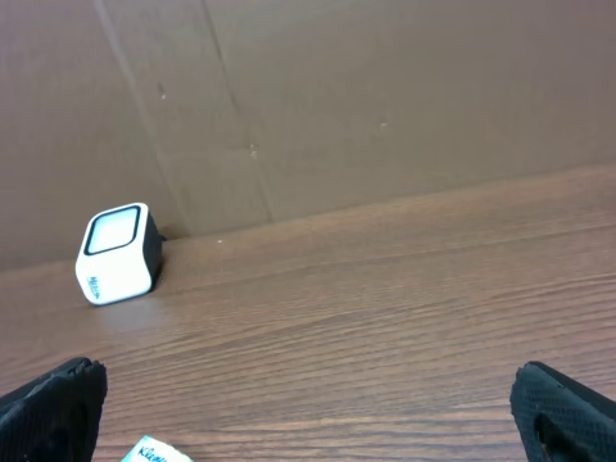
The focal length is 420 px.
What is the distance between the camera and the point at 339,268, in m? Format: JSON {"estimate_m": 0.489}
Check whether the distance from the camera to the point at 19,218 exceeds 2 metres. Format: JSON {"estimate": false}
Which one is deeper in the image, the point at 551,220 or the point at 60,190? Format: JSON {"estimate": "point at 60,190"}
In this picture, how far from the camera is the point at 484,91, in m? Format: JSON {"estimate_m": 0.543}
